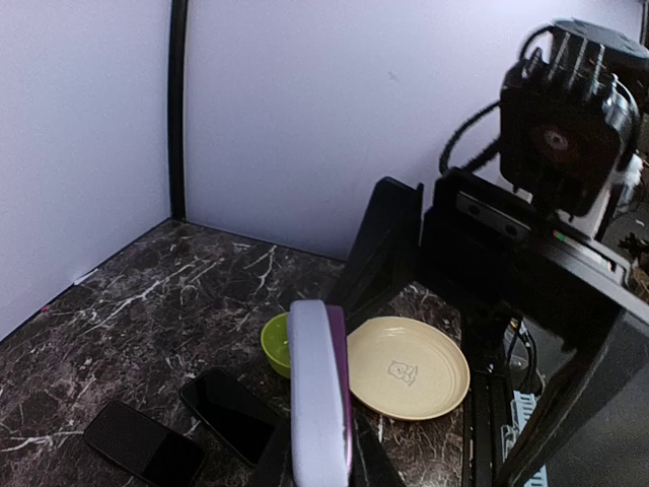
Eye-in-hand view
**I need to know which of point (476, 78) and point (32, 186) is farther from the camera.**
Point (476, 78)

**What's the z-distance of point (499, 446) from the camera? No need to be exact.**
36 centimeters

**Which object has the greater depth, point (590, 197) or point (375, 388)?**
Point (375, 388)

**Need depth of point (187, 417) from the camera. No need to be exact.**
38 centimeters

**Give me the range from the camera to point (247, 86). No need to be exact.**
71 centimeters

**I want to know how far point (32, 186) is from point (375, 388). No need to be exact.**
64 centimeters

